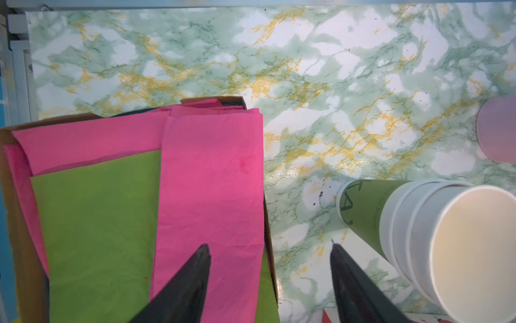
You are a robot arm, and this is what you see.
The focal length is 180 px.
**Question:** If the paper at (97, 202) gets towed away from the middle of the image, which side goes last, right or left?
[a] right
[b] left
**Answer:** [a]

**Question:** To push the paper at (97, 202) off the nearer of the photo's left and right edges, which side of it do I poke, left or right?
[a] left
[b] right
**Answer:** [b]

